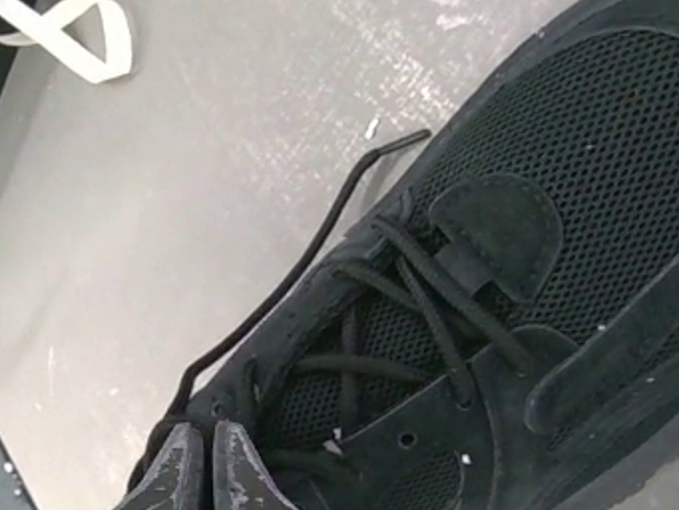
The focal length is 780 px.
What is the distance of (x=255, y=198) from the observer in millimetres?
312

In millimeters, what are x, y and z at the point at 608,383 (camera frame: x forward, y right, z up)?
(185, 61, -30)

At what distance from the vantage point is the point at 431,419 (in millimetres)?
179

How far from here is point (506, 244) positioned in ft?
0.585

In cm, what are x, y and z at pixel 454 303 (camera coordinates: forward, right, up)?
(17.7, 2.5, -1.1)

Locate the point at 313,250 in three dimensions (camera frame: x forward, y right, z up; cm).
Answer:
(29.3, -1.0, 0.1)

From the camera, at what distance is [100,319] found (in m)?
0.366

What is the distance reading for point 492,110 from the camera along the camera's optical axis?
0.191 metres

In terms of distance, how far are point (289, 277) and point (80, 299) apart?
0.436 ft

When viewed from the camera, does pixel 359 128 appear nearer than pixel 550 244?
No

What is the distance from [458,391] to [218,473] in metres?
0.078

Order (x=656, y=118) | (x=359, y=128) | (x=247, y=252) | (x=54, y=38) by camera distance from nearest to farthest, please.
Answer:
(x=656, y=118) → (x=359, y=128) → (x=247, y=252) → (x=54, y=38)

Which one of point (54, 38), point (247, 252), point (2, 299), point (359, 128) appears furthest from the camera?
point (2, 299)

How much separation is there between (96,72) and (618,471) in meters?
0.272

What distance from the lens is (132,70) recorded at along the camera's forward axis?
34.7cm

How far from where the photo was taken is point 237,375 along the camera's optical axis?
0.628ft

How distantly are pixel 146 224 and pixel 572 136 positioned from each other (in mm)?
218

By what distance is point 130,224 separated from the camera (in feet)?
1.154

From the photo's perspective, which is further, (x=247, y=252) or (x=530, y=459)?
(x=247, y=252)

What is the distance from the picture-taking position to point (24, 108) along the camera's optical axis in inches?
15.43

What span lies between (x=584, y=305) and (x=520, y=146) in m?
0.037

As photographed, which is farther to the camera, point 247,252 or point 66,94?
point 66,94

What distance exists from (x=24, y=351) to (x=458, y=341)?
299mm
